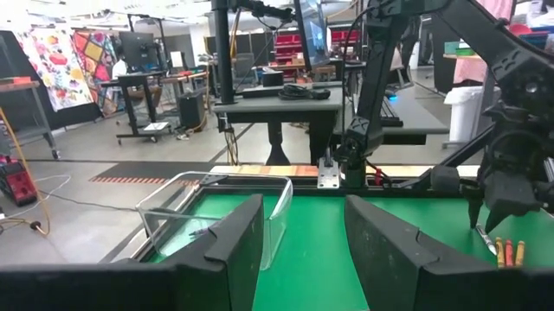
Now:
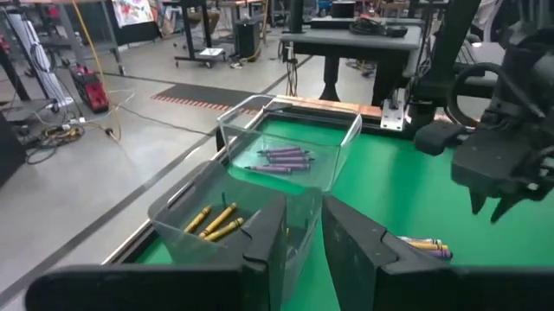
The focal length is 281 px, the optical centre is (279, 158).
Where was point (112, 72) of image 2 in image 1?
[43, 158]
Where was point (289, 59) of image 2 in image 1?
[226, 128]
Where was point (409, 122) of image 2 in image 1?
[343, 178]
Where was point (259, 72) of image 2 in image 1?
[206, 141]
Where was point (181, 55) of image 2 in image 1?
[124, 133]
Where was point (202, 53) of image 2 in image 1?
[146, 128]
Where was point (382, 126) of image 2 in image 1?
[319, 186]
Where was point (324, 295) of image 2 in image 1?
out of view
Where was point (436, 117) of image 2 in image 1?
[368, 171]
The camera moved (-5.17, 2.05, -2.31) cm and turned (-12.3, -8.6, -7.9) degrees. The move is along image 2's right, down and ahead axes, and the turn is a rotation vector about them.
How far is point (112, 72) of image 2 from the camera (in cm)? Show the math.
In image 1: (43, 158)
Lens distortion: small
With the camera's turn undone = (43, 158) rotated by (12.3, 8.6, 7.9) degrees = (107, 72)
Shift in x = 107 - 112 = -5 px, too small to triangulate
Depth by eye: about 402.1 cm
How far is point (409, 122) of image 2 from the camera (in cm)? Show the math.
In image 1: (343, 178)
Lens distortion: small
With the camera's turn undone = (343, 178) rotated by (12.3, 8.6, 7.9) degrees = (390, 129)
Shift in x = 390 - 409 = -19 px
Pixels from centre = 390 - 279 = 111 px
Depth = (focal length * move right - pixels from centre * move ahead) / shift = (281 * (-5.17) - 111 * (-2.31)) / (-19) = (-1452.77 - (-256.41)) / (-19) = -1196.36 / (-19) = 63.0 cm
